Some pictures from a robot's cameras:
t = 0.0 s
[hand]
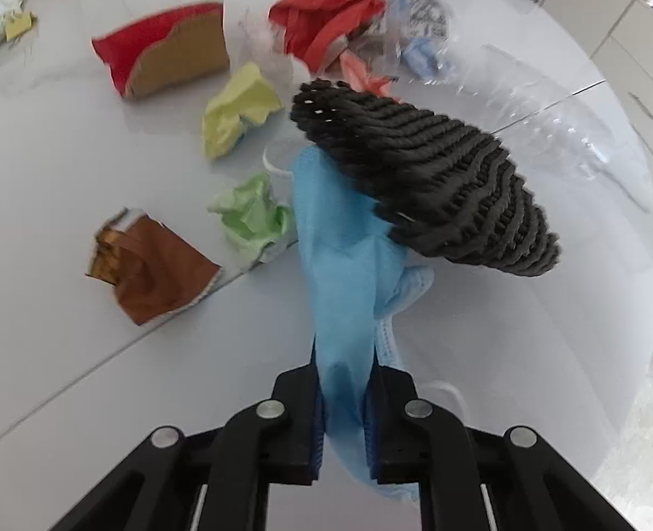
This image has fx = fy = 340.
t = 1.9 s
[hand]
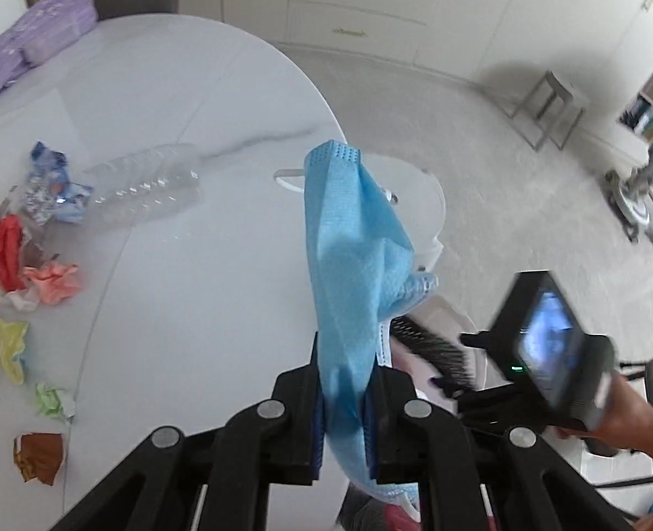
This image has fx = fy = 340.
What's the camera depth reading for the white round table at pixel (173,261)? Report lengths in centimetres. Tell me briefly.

The white round table at pixel (173,261) sits about 27.9cm away.

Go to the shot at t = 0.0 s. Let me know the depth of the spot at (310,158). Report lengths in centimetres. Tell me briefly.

Maybe 11.8cm.

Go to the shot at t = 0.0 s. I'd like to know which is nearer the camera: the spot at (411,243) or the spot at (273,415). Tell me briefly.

The spot at (273,415), by the look of it.

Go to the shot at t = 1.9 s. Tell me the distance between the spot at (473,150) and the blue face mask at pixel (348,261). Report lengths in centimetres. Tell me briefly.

~167.0cm

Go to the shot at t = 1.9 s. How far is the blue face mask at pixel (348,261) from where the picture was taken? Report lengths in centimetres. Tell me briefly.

The blue face mask at pixel (348,261) sits about 10.4cm away.

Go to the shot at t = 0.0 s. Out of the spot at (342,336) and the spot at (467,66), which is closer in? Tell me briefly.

The spot at (342,336) is closer.

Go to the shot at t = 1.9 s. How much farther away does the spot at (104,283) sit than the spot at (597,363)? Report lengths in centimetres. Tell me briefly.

Around 8.3cm deeper.

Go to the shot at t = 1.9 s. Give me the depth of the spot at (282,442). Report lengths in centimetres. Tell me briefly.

Estimated at 7.0cm.

